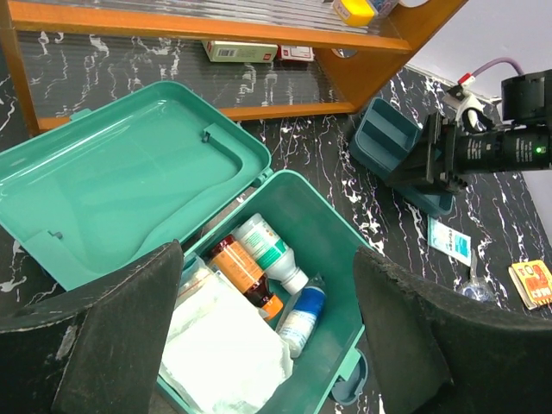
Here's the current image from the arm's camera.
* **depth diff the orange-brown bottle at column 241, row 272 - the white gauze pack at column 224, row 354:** 3.2 in
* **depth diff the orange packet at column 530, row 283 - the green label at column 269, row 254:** 9.6 in
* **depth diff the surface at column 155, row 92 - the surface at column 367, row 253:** 9.0 in
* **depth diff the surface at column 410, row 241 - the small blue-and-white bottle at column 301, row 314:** 7.3 in
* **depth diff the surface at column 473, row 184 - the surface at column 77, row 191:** 15.9 in
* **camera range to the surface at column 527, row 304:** 23.7 in
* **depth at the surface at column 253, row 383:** 10.9 in
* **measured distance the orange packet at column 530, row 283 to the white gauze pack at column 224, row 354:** 24.8 in
